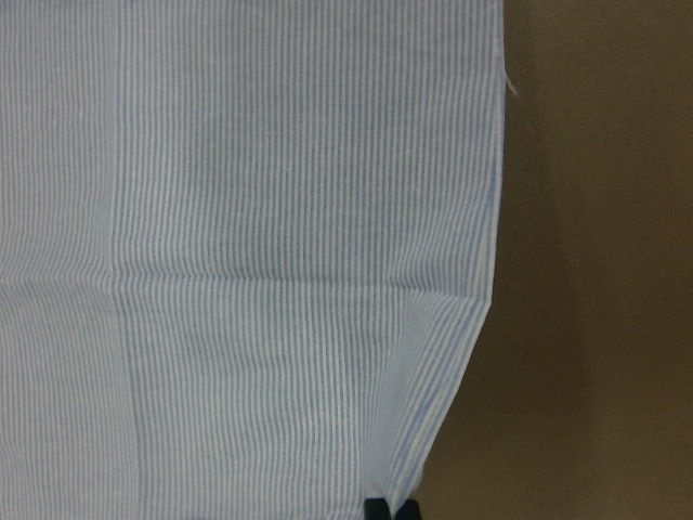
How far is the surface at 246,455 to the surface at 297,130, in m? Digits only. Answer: 0.136
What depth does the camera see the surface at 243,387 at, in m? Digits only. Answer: 0.211
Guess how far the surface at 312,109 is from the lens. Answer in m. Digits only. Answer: 0.198
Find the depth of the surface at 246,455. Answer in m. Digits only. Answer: 0.209
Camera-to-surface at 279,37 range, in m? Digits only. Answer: 0.198
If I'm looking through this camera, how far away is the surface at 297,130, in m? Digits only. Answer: 0.200
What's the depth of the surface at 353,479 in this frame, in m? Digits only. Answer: 0.204
